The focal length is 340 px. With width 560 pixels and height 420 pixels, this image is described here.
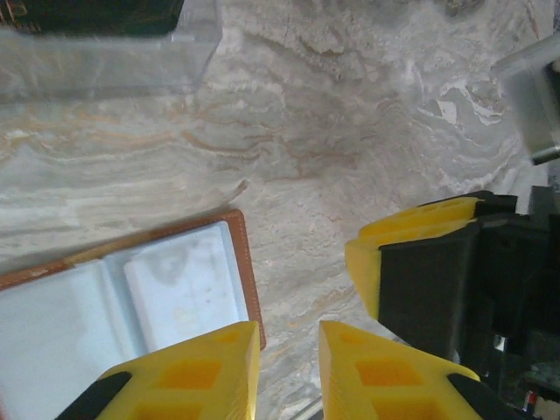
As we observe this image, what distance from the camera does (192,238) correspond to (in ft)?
0.66

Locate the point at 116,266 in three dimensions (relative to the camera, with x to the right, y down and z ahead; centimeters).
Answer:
(-9.0, 3.0, 18.3)

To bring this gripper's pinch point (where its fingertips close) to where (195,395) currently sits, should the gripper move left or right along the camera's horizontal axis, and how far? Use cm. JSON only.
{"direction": "left", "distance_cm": 1.6}

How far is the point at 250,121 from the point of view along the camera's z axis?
0.22m

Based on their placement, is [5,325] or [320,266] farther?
[320,266]

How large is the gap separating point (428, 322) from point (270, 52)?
0.598ft

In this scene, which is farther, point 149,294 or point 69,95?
point 149,294

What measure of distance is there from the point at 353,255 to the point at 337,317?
0.466 feet

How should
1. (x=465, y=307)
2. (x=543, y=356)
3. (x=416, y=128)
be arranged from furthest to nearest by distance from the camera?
(x=416, y=128) > (x=465, y=307) > (x=543, y=356)

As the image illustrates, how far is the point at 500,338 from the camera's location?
5.13 inches

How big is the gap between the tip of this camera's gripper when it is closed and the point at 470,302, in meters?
0.08

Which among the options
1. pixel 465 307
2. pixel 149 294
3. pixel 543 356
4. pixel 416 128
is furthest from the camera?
pixel 416 128

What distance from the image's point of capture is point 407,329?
0.479 feet

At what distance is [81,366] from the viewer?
0.588ft

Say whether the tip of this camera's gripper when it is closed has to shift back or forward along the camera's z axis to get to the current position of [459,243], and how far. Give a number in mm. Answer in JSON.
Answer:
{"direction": "forward", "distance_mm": 30}

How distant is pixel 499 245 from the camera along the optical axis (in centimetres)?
12.3

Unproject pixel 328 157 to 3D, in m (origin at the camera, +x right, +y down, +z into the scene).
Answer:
(0.034, -0.040, 0.261)

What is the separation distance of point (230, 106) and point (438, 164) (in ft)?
0.74

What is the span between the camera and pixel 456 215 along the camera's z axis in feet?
0.55

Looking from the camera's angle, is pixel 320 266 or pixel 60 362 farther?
pixel 320 266

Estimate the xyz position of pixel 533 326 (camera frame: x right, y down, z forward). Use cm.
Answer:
(8.2, 3.8, 11.2)

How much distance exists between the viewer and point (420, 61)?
0.30 metres

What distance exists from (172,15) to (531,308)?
7.89 inches

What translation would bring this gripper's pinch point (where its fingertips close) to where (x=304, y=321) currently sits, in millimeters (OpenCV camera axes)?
(14, 54, 181)

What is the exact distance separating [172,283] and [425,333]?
0.14 m

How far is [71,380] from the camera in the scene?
6.97 inches

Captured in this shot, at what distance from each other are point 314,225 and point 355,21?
0.513ft
